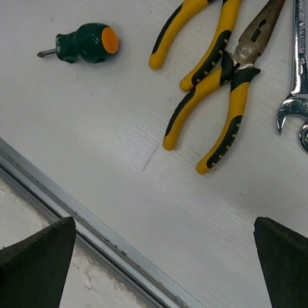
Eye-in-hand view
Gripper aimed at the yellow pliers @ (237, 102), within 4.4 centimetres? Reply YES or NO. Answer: NO.
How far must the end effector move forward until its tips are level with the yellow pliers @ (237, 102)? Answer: Approximately 12.3 centimetres.
